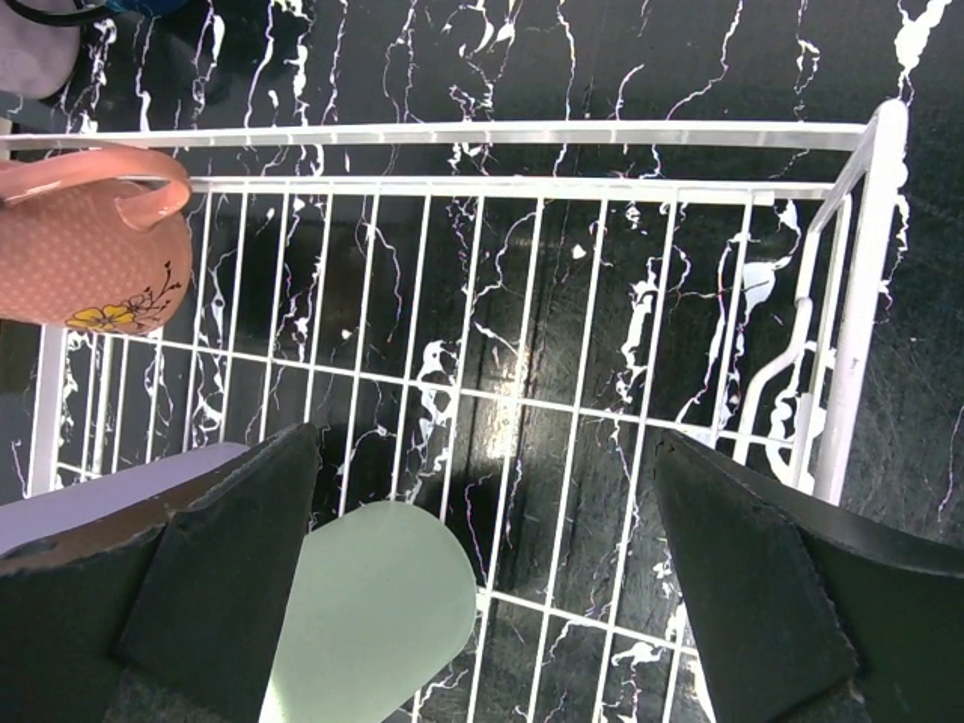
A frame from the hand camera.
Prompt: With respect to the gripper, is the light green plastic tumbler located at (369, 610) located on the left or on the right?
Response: left

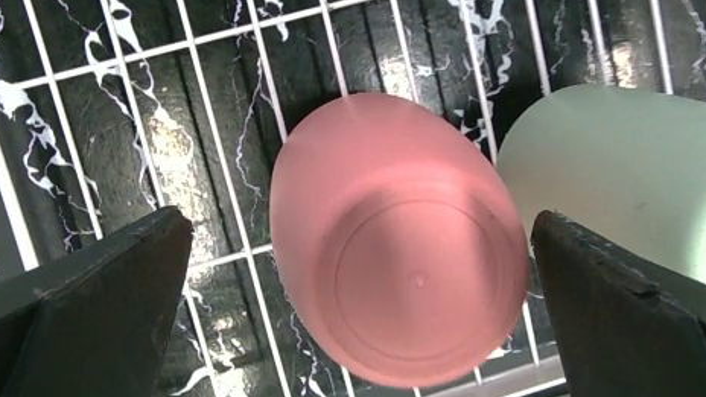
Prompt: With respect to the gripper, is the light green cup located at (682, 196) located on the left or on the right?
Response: right

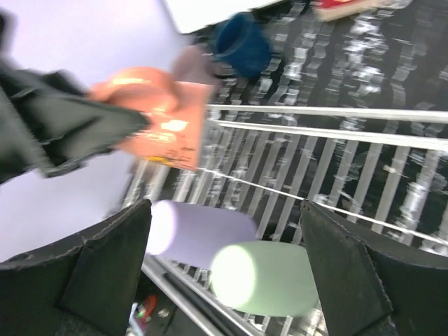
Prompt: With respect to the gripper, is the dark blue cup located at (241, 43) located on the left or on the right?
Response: right

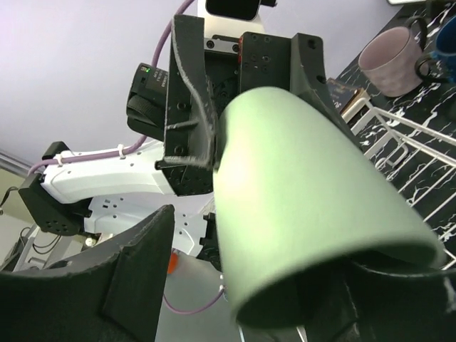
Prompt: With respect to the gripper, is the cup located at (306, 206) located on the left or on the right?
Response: right

